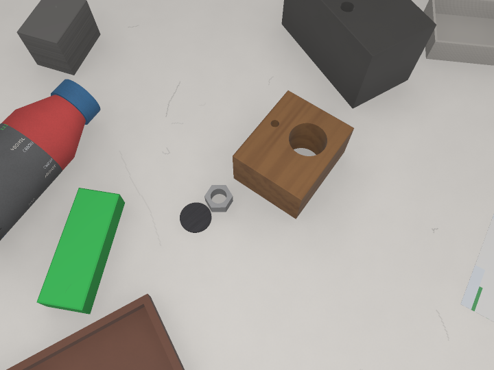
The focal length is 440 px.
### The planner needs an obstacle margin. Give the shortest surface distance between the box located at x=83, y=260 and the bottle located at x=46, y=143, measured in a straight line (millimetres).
17

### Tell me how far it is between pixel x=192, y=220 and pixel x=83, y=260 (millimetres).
70

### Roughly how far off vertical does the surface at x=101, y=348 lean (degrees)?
90

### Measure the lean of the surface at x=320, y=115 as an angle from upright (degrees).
90

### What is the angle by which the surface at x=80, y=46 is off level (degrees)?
90

